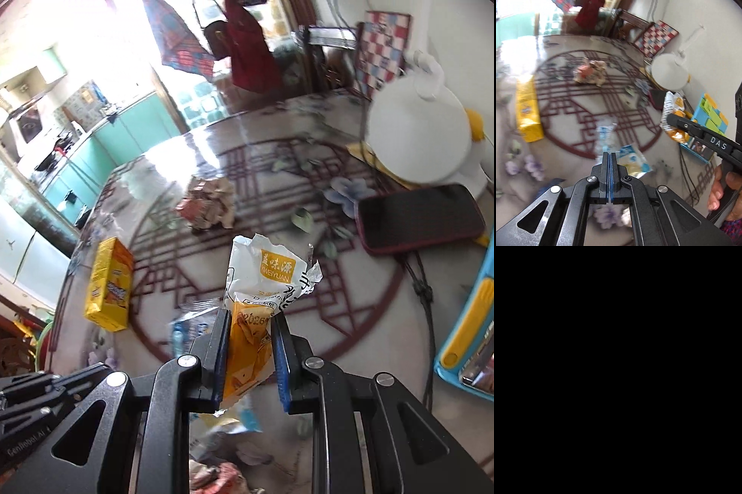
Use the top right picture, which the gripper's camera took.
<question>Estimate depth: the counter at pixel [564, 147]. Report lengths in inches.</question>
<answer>Around 8.0 inches</answer>
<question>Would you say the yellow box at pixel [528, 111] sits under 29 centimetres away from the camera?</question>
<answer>Yep</answer>
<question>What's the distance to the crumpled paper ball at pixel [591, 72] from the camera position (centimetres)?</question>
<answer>Around 27.3 centimetres</answer>
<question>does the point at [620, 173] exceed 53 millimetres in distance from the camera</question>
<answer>Yep</answer>
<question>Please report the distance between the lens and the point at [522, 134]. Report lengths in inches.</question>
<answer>Around 5.6 inches</answer>
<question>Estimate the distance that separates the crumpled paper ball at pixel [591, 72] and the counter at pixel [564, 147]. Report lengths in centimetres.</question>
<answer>Around 19.4 centimetres</answer>
